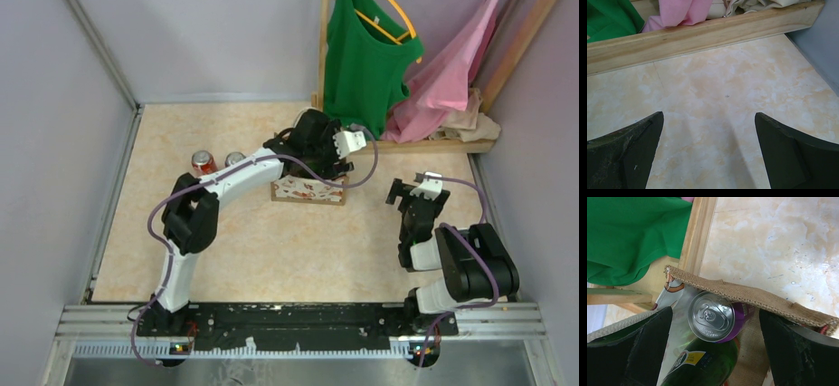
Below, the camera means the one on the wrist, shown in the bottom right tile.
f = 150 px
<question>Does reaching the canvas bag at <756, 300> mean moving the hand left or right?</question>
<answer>Pretty sure it's right.</answer>
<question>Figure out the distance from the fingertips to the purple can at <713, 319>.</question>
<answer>The gap is 1.4 cm.</answer>
